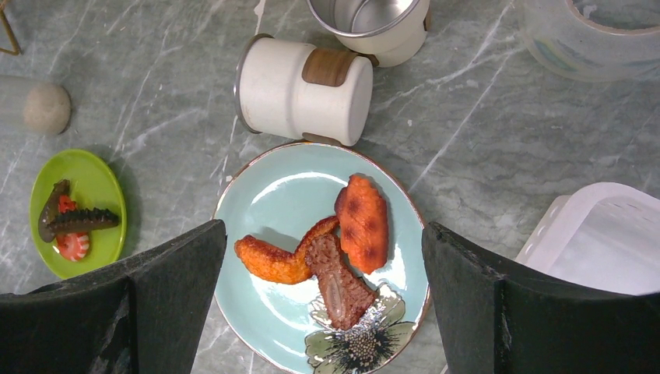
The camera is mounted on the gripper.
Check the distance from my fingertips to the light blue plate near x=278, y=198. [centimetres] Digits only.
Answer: 15.8
